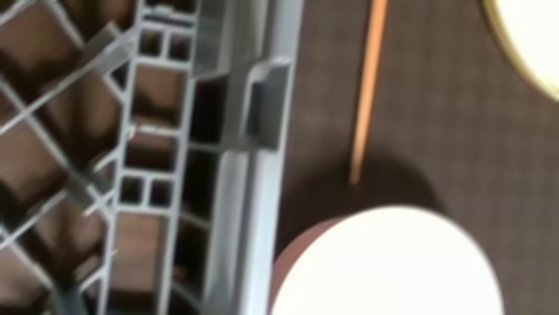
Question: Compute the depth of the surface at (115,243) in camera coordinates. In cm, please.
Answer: Approximately 28.3cm.

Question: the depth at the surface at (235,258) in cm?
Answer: I'd say 22.6cm.

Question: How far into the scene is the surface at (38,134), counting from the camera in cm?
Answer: Close to 26.3cm.

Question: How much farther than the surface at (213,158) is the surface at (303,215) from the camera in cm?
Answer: The gap is 4.4cm.

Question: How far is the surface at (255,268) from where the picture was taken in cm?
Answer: That's 21.5cm.

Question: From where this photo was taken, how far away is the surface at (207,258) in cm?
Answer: 24.8cm.

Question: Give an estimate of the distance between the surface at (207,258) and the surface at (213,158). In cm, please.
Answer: About 5.1cm apart.

